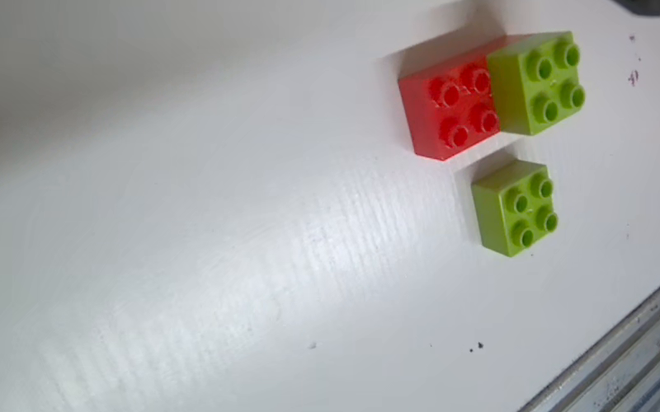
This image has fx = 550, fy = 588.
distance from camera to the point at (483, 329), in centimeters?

Looks like 26.4 cm.

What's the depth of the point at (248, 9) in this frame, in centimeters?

I'd estimate 19.0 cm.

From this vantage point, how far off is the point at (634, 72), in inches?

About 11.0 in from the camera.

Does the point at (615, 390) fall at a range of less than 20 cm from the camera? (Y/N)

N.

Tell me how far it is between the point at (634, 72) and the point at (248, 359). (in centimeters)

Estimated: 24.1 cm.

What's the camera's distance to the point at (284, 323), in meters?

Maybe 0.216 m.

